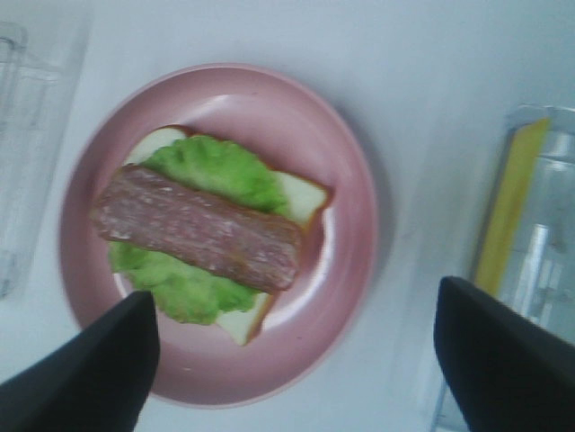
The width of the bacon strip near (193, 225) is 46 millimetres.
From the lens, the bacon strip near (193, 225) is about 278 millimetres away.
The physical length of the bacon strip near (193, 225) comes to roughly 134 millimetres.
